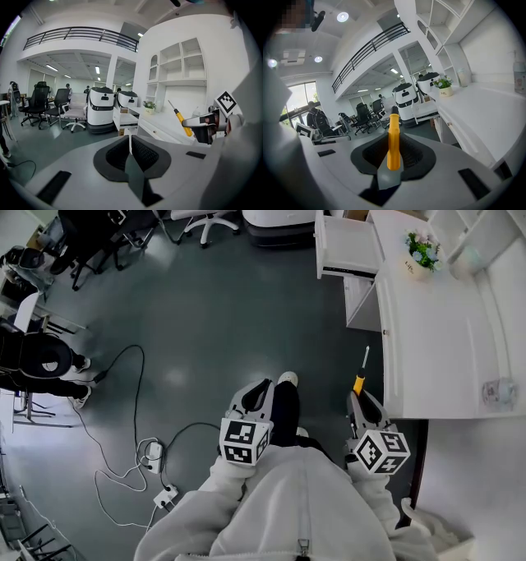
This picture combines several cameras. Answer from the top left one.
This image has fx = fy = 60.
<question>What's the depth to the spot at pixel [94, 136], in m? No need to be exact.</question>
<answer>1.2</answer>
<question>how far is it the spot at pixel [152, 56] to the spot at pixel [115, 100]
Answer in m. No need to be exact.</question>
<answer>1.4</answer>
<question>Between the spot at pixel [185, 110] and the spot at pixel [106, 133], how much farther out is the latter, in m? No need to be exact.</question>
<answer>0.6</answer>
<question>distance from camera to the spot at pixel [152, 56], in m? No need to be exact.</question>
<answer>1.1</answer>
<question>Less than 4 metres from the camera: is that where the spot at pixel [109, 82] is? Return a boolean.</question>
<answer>true</answer>
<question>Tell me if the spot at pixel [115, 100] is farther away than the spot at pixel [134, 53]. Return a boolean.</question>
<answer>false</answer>
